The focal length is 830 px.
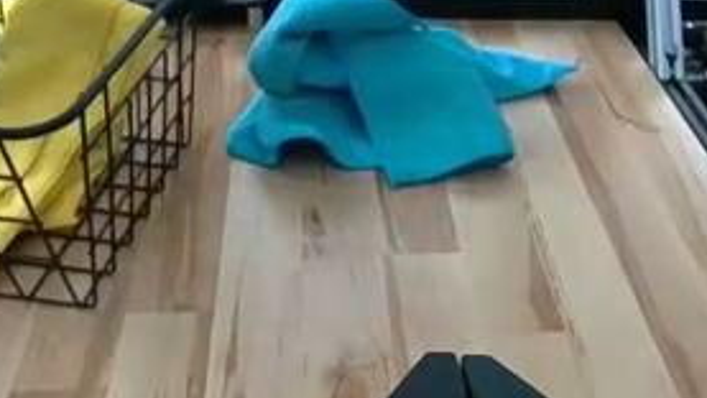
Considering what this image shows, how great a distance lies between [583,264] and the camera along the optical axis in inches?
18.19

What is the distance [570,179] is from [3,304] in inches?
13.46

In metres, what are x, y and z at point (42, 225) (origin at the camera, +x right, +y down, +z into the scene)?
(-0.172, 0.016, 0.466)

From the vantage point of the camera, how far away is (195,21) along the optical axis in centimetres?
71.8

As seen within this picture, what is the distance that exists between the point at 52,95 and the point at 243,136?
0.119 m

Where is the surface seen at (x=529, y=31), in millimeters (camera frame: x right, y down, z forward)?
(152, -143, 713)

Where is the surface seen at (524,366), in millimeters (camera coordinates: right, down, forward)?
(84, 82, 397)

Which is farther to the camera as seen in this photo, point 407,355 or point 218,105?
point 218,105

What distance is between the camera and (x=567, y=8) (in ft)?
2.398

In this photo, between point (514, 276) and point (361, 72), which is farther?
point (361, 72)

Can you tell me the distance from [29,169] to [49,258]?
0.052 metres

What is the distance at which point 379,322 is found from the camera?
0.422 m

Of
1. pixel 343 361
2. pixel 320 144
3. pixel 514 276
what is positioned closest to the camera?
pixel 343 361

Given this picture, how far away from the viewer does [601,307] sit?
0.432 m

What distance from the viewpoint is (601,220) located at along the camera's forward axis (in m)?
0.494

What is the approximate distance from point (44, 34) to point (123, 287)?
0.533 feet

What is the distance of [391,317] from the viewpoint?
0.426 metres

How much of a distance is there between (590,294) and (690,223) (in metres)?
0.100

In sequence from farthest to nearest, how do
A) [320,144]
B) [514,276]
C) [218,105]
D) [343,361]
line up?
[218,105] > [320,144] > [514,276] > [343,361]

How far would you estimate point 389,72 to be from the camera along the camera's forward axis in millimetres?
558

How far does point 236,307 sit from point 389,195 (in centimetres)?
13.2

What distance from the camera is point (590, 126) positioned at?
0.586 m

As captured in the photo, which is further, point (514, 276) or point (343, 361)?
point (514, 276)
